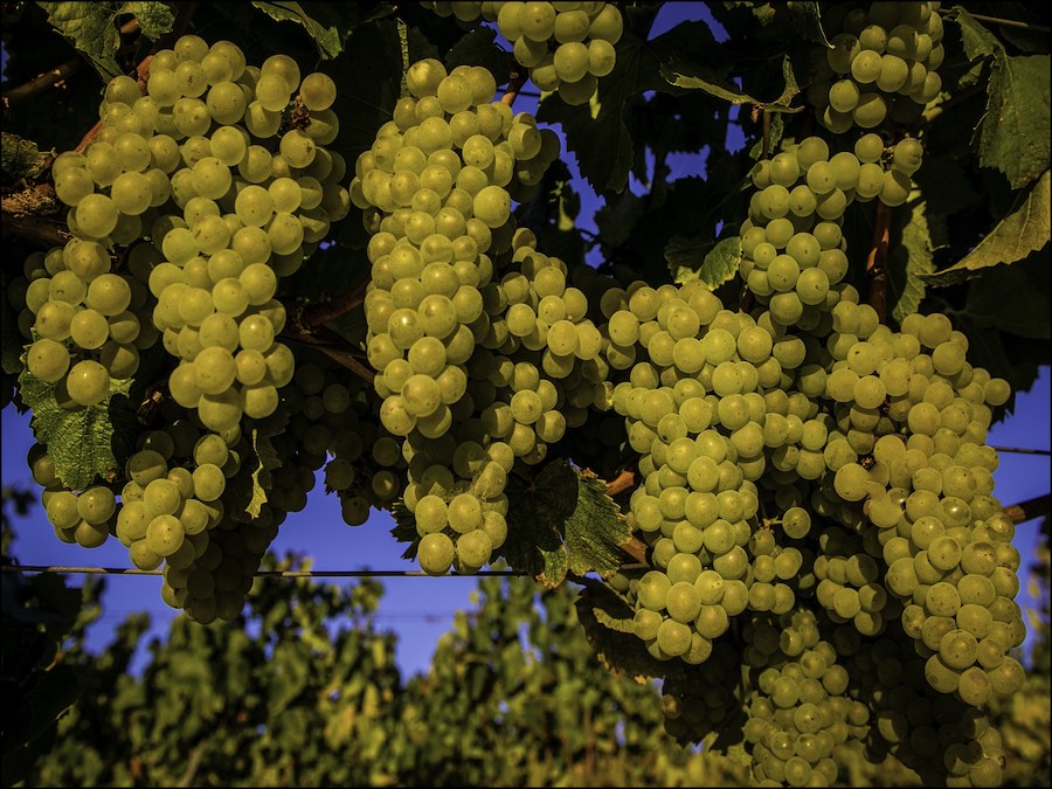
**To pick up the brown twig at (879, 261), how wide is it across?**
0.007 meters

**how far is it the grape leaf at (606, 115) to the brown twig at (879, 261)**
0.110 meters

